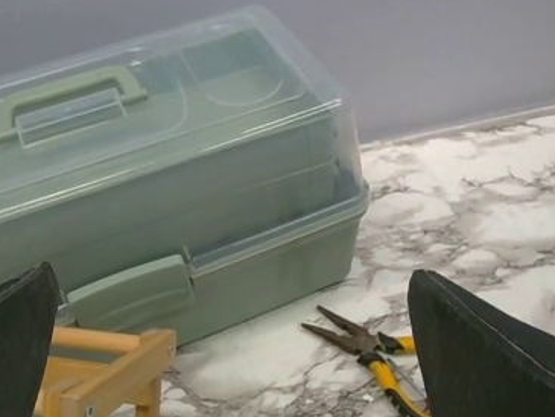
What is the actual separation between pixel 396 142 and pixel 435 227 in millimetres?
146

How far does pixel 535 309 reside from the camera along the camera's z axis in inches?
21.47

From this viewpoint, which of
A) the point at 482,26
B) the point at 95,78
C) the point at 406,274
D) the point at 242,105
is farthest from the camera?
the point at 482,26

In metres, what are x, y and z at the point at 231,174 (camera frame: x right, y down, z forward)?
(-0.034, -0.025, 0.441)

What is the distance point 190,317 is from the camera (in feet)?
1.672

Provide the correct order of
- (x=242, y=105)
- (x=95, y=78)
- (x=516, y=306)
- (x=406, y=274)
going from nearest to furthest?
1. (x=242, y=105)
2. (x=95, y=78)
3. (x=516, y=306)
4. (x=406, y=274)

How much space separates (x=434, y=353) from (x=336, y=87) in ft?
1.159

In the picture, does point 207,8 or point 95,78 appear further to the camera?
point 207,8

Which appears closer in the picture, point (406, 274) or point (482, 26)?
point (406, 274)

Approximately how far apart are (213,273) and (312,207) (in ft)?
0.317

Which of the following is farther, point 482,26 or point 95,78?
point 482,26

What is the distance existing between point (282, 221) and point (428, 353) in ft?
1.165

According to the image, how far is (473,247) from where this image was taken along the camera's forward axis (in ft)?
1.981

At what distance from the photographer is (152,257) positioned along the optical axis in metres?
0.454

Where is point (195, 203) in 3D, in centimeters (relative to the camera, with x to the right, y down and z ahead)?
(-6.1, -0.4, 44.3)

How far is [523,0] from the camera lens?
65.5 cm

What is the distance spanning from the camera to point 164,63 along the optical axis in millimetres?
500

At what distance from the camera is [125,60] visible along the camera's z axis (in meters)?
0.506

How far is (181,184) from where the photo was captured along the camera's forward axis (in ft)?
1.405

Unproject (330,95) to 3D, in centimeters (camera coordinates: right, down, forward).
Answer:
(4.0, -8.6, 45.5)

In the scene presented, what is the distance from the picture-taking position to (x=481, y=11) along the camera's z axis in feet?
2.137

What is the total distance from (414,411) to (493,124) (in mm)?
405

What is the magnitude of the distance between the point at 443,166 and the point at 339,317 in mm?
246
